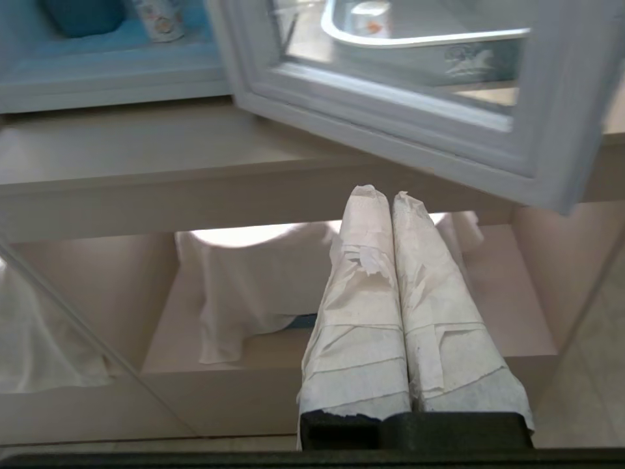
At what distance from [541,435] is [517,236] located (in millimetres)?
509

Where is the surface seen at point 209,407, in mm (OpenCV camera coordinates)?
(-229, 389, 982)

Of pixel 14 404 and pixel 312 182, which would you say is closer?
pixel 312 182

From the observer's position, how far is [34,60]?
60.5 centimetres

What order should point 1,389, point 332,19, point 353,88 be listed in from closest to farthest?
1. point 353,88
2. point 332,19
3. point 1,389

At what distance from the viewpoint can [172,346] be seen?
2.976 feet

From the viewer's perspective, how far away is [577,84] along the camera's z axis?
243mm

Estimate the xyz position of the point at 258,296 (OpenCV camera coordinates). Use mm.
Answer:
(-97, 114, 798)

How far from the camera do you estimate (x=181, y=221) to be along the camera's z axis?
53.5 centimetres

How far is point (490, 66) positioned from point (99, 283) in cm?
71.0

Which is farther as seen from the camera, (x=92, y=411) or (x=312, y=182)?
(x=92, y=411)

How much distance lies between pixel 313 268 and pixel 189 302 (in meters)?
0.36

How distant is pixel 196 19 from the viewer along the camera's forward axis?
0.62 meters

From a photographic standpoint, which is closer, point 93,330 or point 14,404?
point 93,330

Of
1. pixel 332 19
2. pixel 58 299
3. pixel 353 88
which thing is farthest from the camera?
pixel 58 299

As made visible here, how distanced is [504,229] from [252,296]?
1.976 feet

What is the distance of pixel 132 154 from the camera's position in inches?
20.05

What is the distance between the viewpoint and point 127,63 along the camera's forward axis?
56.0cm

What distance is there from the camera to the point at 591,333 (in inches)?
44.95

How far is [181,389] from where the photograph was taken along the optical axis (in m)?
0.92

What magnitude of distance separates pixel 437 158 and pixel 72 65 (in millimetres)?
497

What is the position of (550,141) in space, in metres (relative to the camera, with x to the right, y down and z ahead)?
(0.163, -0.064, 0.277)

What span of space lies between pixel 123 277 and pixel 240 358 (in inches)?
10.67
